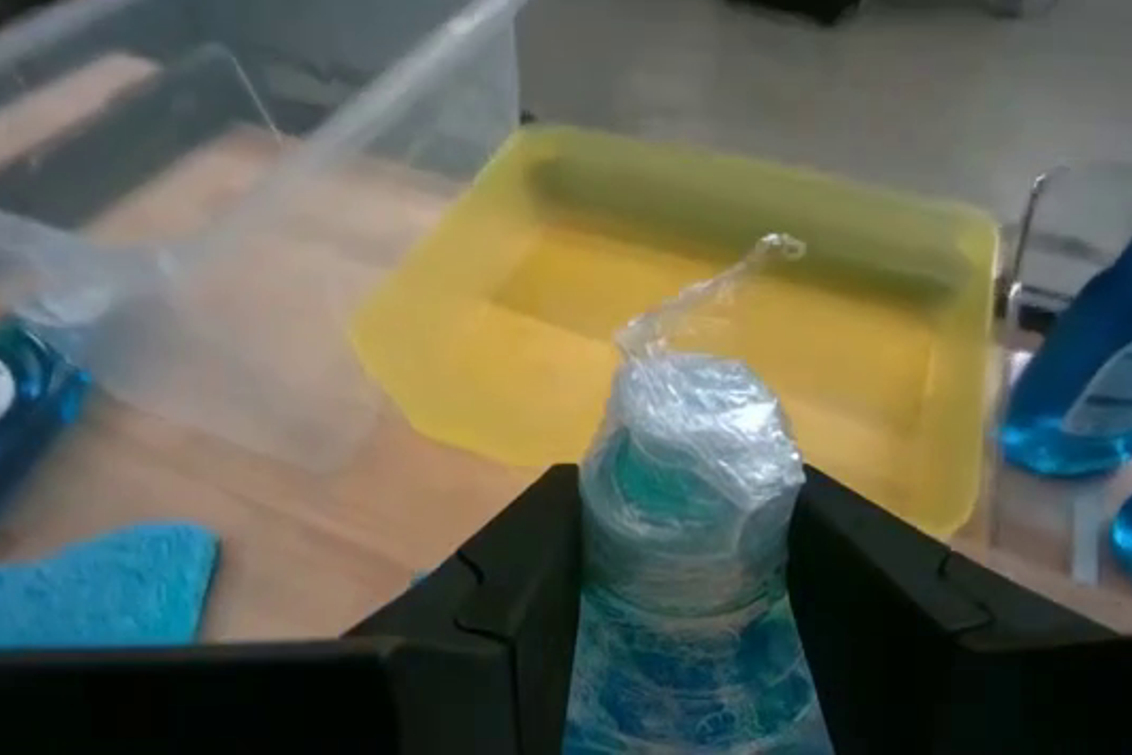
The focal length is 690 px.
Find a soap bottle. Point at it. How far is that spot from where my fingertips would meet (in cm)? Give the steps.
Where the fingertips would meet: at (691, 488), depth ≈ 10.9 cm
Soap bottle: at (679, 519), depth ≈ 9.1 cm
Forward = object depth − fingertip depth = 9.1 − 10.9 = -1.8 cm
Right of the fingertips ≈ -0.3 cm
Down from the fingertips ≈ 0.1 cm
Straight-line distance = √(forward² + right² + down²) = √((-1.8)² + (-0.3)² + 0.1²) = 1.8 cm
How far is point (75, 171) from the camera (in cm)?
42.9
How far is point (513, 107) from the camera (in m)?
0.380
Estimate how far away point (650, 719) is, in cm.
10.0
